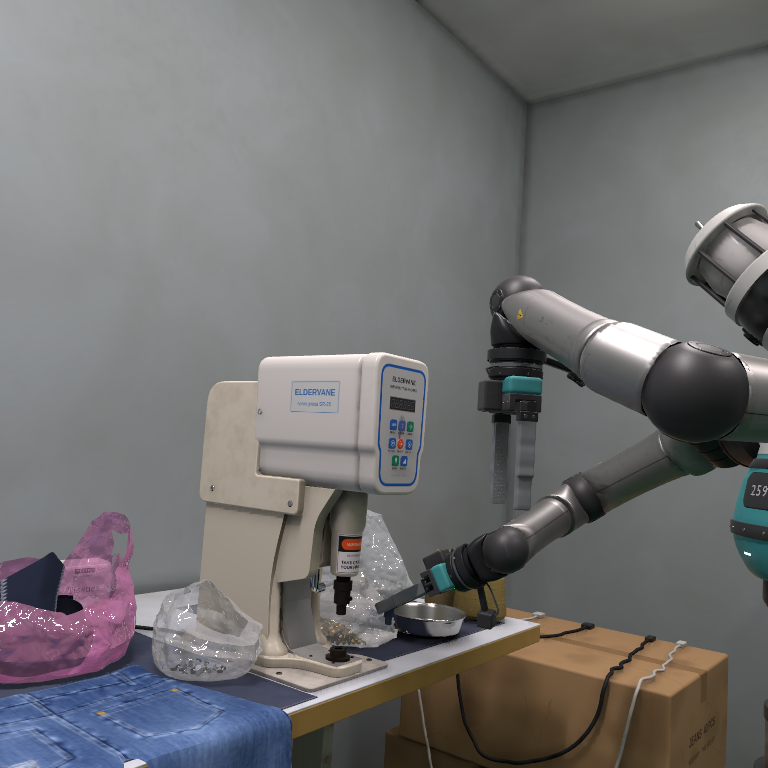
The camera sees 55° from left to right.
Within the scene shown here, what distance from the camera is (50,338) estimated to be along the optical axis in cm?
143.8

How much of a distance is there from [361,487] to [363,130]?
1.492 metres

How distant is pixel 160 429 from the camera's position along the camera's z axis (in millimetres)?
1642

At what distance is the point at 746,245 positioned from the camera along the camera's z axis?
3.124ft

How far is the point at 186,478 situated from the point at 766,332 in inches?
49.26

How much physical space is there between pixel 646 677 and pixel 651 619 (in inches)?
40.41

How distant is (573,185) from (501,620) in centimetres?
198.2

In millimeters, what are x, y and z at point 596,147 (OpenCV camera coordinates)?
(844, -940, 2912)

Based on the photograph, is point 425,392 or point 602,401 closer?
point 425,392

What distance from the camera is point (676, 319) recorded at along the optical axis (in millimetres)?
2653

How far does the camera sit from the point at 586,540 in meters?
2.761

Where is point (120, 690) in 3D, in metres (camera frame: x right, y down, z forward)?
(-0.345, 0.402, 0.961)

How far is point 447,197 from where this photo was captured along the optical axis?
261.1 cm

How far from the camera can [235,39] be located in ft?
5.966

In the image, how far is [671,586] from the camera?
2563 mm

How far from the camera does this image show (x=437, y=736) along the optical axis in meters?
1.917

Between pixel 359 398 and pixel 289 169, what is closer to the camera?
pixel 359 398

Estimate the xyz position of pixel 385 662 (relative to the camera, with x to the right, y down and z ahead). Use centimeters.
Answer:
(0.2, 44.2, 116.3)

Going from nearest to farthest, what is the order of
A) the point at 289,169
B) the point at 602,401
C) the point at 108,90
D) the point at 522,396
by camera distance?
the point at 522,396
the point at 108,90
the point at 289,169
the point at 602,401

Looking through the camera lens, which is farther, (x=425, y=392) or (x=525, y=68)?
(x=525, y=68)

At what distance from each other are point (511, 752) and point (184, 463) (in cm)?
105.5

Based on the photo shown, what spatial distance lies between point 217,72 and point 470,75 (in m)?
1.275

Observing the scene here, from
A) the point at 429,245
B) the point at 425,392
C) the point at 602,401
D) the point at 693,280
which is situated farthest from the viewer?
the point at 602,401
